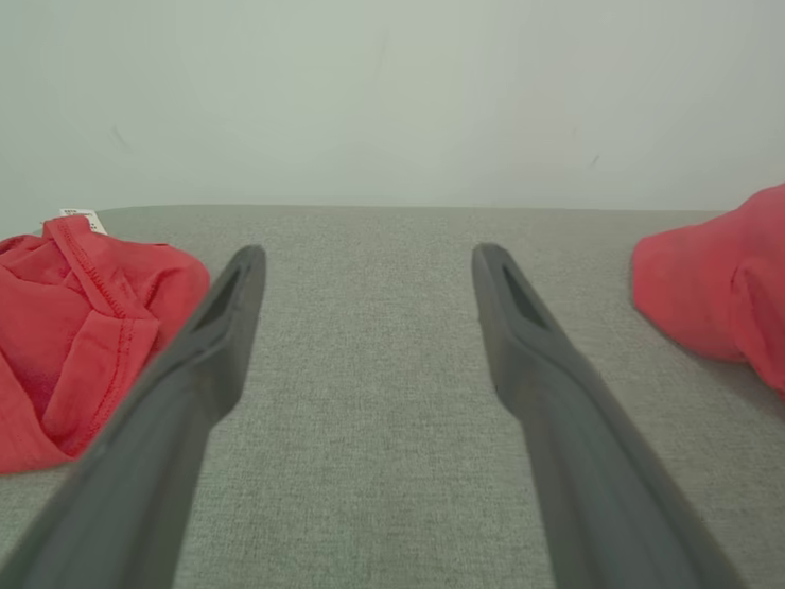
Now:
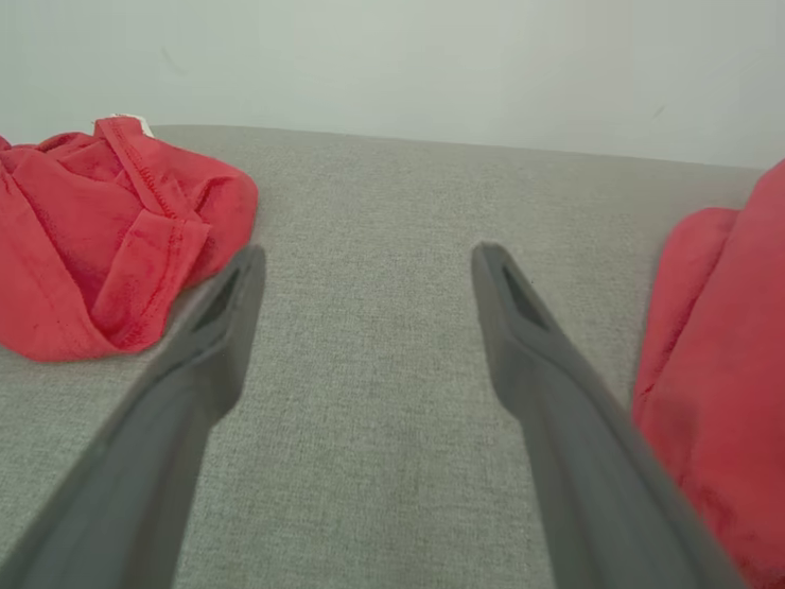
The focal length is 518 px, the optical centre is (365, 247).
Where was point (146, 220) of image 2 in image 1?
[95, 321]
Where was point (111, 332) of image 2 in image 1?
[63, 439]
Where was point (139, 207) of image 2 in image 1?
[88, 308]
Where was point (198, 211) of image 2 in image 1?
[148, 306]
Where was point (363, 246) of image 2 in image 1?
[312, 326]
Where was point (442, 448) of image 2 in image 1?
[393, 529]
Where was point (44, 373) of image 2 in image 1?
out of view
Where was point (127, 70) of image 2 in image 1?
[78, 154]
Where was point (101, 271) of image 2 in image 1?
[51, 376]
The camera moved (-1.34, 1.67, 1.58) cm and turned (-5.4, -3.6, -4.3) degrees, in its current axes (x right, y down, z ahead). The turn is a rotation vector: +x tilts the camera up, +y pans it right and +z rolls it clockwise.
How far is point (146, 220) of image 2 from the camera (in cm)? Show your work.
In image 1: (95, 321)
Lens distortion: small
Corrected for the turn = (95, 321) rotated by (5.4, 3.6, 4.3) degrees = (134, 252)
Parallax in y = 252 - 220 = 32 px
Pixels from centre = 252 - 247 = 5 px
Depth = (focal length * move down - pixels from centre * move ahead) / parallax = (518 * 1.67 - 5 * 1.58) / 32 = (865.06 - 7.9) / 32 = 857.16 / 32 = 26.8 cm
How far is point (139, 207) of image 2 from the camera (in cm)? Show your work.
In image 1: (88, 308)
Lens distortion: small
Corrected for the turn = (88, 308) rotated by (5.4, 3.6, 4.3) degrees = (128, 239)
Parallax in y = 239 - 207 = 32 px
Pixels from centre = 239 - 247 = -8 px
Depth = (focal length * move down - pixels from centre * move ahead) / parallax = (518 * 1.67 - (-8) * 1.58) / 32 = (865.06 - (-12.64)) / 32 = 877.7 / 32 = 27.4 cm
